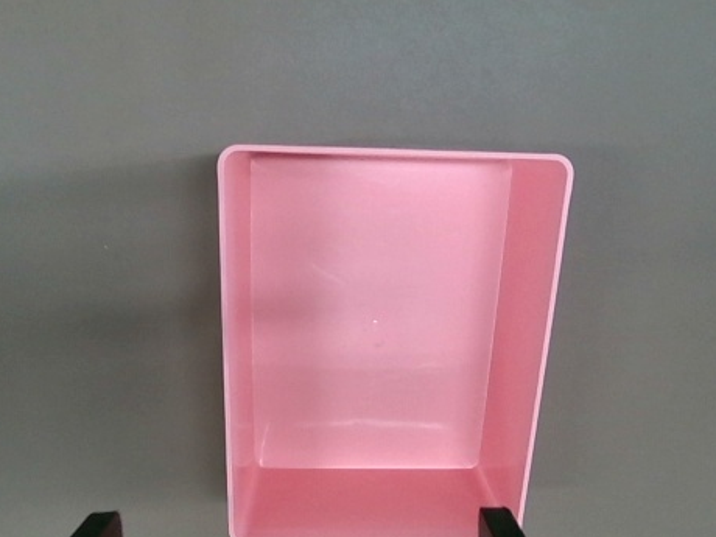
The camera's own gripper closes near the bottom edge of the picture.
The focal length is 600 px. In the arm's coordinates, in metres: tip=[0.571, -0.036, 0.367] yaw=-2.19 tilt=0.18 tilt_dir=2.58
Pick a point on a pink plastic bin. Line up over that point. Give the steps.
Pink plastic bin: at (391, 274)
Going straight down, the gripper lands at: (319, 244)
Offset right in the image: about 0.062 m
Offset up in the image: about -0.028 m
Image right, in the arm's axes = (cos(yaw), sin(yaw)) = (cos(-2.19), sin(-2.19)) = (-0.580, -0.814)
Image up, in the arm's axes = (-sin(yaw), cos(yaw)) = (0.814, -0.580)
Move = offset right * image right + offset up * image up = 0.062 * (-0.580, -0.814) + (-0.028) * (0.814, -0.580) = (-0.059, -0.034) m
Target = tip + move = (0.571, -0.036) + (-0.059, -0.034) = (0.512, -0.070) m
Length of the move = sqrt((-0.059)^2 + (-0.034)^2) = 0.068 m
Lined up before moving (within 0.02 m)? 0.068 >= 0.02, so no
